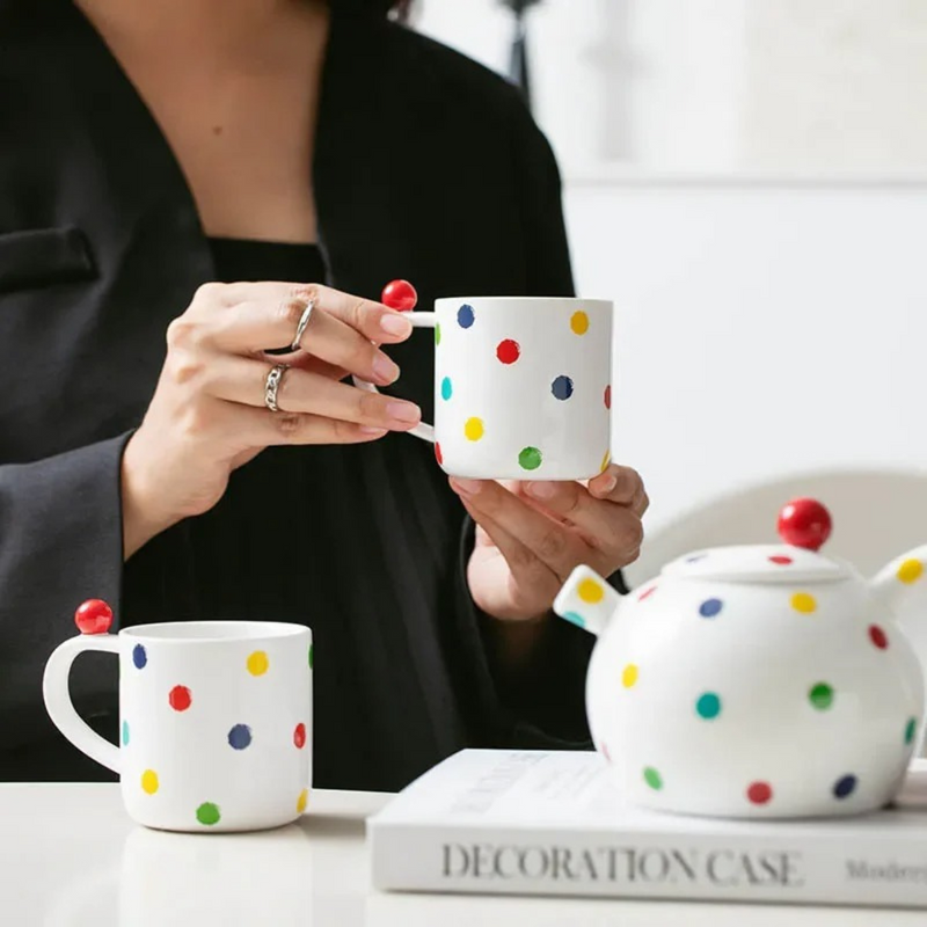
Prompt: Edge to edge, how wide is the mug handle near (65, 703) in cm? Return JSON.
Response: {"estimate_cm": 3.8}

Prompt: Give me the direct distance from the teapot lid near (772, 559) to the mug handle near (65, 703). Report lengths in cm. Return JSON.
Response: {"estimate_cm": 32.8}

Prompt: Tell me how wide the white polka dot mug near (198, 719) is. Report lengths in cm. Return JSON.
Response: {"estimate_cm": 9.1}

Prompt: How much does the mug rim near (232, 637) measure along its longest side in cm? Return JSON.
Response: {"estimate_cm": 8.3}

